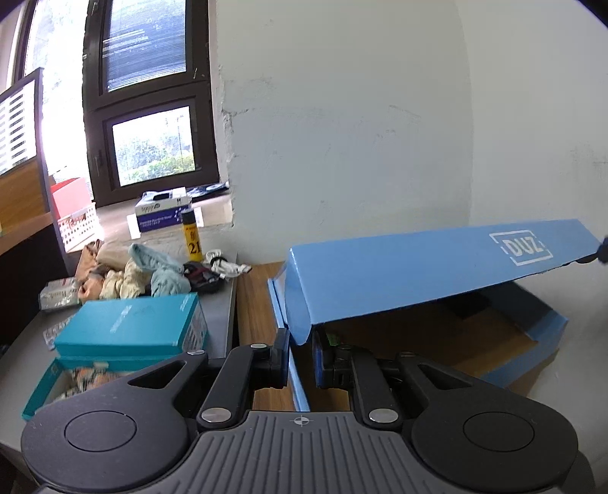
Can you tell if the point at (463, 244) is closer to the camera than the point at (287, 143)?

Yes

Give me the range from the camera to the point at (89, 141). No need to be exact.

I'd say 1121 millimeters.

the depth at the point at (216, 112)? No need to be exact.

That's 1184 millimeters.

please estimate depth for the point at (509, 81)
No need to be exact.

It's about 383 millimeters away.

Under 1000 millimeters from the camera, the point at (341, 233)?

Yes

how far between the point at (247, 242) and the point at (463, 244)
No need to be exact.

480 millimeters

